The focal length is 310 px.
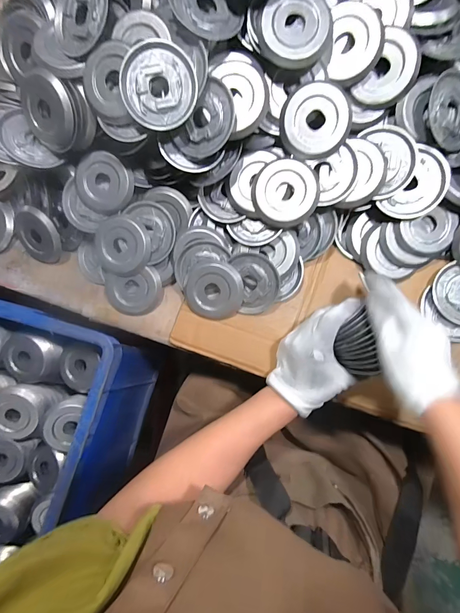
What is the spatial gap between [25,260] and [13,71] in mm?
262

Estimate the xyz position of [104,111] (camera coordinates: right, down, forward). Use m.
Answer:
(-0.150, -0.233, 0.378)

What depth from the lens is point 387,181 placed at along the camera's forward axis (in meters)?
0.403

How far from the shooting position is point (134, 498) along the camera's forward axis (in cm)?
30.7

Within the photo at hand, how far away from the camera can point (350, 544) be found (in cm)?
36.8

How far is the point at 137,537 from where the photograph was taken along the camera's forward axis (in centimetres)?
24.2

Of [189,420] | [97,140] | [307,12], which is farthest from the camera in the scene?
[189,420]

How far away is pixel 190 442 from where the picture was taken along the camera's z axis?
36.3cm

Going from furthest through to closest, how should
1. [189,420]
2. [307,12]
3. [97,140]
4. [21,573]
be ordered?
[189,420], [97,140], [307,12], [21,573]

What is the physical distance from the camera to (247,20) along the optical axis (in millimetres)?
370

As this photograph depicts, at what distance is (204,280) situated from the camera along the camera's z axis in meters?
0.441

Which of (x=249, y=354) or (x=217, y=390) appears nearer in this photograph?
(x=249, y=354)

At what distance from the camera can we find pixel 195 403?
1.747 ft

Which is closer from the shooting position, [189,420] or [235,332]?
[235,332]

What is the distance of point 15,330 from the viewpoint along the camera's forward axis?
1.673ft

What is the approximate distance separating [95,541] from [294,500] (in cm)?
23.1

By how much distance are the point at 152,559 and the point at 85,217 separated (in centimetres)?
42.4

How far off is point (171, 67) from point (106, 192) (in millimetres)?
181

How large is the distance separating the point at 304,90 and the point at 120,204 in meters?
0.279

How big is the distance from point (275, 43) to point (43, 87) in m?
0.285

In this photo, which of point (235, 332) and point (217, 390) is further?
point (217, 390)

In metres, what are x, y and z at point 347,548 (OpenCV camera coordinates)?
(0.138, 0.284, 0.362)

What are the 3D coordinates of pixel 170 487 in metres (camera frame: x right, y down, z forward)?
(-0.062, 0.190, 0.324)
